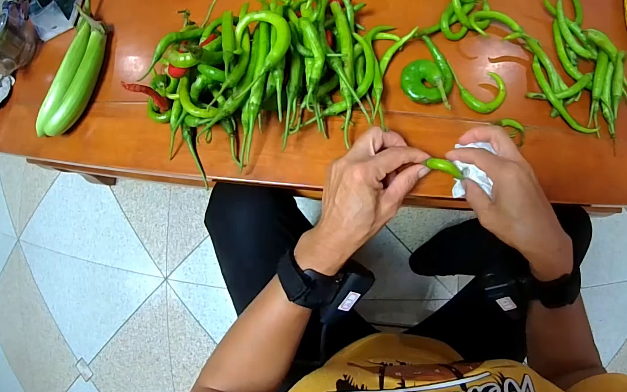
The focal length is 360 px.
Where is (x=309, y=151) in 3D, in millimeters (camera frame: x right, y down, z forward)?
(-5, -45, 371)

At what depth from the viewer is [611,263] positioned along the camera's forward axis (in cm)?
82.2

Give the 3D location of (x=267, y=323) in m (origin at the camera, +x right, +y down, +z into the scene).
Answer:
(-0.046, 0.118, 0.319)

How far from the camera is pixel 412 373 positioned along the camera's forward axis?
26.2 centimetres

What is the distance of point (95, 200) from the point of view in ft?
3.352

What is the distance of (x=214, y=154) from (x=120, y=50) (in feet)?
0.770

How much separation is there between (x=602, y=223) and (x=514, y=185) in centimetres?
92.9

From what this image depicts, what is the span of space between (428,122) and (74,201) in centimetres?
118.0

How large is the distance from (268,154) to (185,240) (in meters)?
0.683

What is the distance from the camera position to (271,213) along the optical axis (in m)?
0.493

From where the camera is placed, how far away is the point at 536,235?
0.849 feet

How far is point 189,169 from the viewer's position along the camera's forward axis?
38.8cm

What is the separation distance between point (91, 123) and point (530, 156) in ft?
1.859

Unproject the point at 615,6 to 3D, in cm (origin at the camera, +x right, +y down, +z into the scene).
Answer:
(44.9, -28.8, 34.3)

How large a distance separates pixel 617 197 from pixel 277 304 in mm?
405

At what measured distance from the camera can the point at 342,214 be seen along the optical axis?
12.33 inches

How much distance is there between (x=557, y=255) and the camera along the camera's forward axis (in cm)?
25.5

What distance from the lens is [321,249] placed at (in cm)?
32.2
